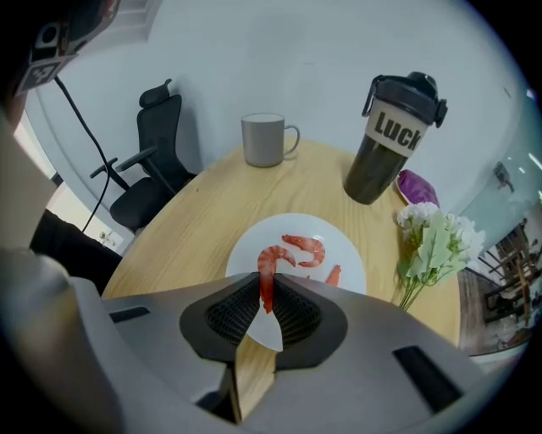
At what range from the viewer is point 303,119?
1.748ft

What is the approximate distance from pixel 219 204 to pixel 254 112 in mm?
668

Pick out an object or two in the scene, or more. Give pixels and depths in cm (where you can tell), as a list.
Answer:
- dark lidded tumbler (390,141)
- white plate (347,258)
- red shrimp (306,248)
- grey mug (267,139): 20.8 cm
- purple cloth (417,187)

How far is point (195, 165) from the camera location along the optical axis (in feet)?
3.75

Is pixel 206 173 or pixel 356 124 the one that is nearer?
pixel 206 173

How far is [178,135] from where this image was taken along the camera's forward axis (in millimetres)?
917

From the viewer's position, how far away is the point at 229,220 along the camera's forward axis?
177mm

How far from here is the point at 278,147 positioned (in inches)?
9.00

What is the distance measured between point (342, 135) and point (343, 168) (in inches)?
16.04

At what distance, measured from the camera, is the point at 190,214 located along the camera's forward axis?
0.600 feet

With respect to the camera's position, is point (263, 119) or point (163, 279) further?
point (263, 119)

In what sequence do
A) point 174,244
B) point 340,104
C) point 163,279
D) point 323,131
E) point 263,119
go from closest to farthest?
point 163,279 < point 174,244 < point 263,119 < point 340,104 < point 323,131

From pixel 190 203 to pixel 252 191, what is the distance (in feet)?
0.36

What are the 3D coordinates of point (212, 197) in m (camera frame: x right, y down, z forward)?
(-0.098, -0.027, 0.204)

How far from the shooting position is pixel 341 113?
1.443 feet

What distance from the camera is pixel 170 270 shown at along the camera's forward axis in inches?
5.11

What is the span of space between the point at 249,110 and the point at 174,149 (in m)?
0.56

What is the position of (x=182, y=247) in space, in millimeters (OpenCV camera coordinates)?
(-118, 46, 150)
